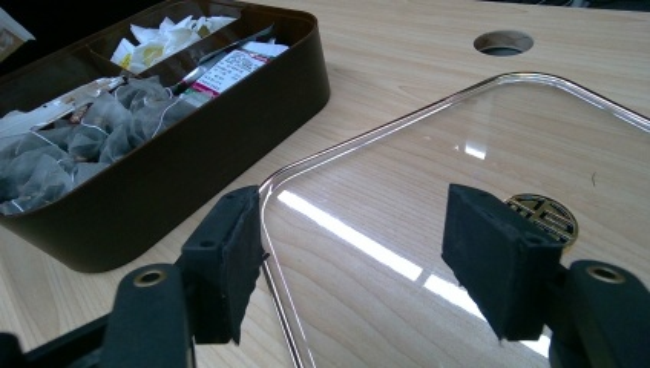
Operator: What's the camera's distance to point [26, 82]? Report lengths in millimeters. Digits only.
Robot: 325
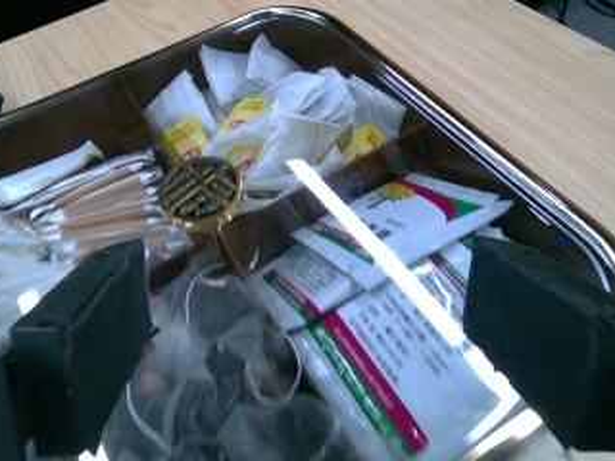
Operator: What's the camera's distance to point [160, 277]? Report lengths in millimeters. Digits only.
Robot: 171
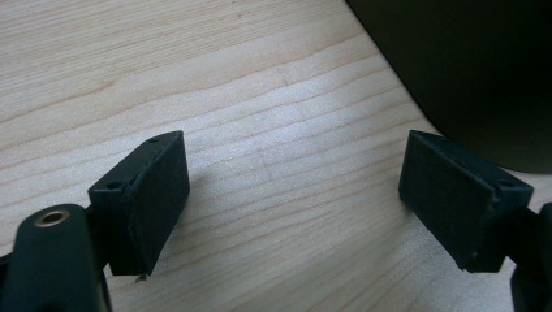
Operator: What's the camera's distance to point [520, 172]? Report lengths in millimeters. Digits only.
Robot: 103
